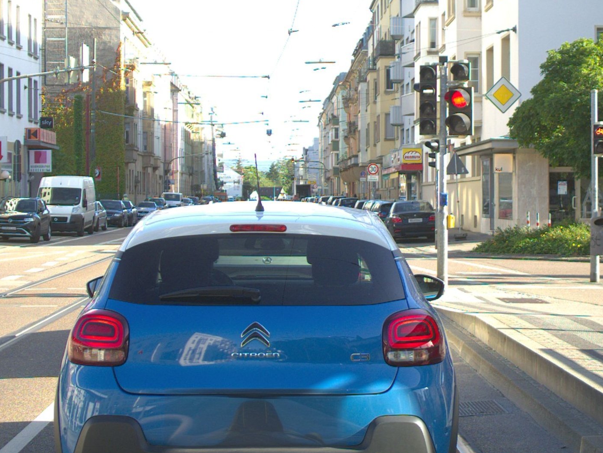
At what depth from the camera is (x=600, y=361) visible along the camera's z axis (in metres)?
10.8

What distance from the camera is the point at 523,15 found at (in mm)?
49593

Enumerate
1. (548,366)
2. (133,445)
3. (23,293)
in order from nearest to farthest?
(133,445) → (548,366) → (23,293)

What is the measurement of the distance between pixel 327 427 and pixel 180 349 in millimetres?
660

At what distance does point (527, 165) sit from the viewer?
48.6m

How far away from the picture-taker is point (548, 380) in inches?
436

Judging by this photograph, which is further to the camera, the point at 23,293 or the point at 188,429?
the point at 23,293

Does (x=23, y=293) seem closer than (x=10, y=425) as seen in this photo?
No

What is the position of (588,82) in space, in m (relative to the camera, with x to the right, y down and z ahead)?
(7.51, -3.74, 38.64)

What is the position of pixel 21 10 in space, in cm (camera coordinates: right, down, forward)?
(-1258, -960, 6625)

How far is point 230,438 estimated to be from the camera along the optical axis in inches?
228

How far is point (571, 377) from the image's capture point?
10.1 metres

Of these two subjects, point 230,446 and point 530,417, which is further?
point 530,417

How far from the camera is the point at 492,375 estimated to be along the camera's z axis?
1254 cm

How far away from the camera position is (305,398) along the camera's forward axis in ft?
19.1

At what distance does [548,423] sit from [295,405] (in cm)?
435

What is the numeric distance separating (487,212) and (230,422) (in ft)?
177

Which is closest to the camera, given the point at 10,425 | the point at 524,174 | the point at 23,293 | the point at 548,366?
the point at 10,425

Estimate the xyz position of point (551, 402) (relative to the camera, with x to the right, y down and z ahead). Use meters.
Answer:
(1.71, 1.20, 10.13)

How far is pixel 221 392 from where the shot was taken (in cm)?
584

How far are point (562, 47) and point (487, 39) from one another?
8.69 meters

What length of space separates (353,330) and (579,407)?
4.32 meters

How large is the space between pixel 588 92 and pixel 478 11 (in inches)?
747
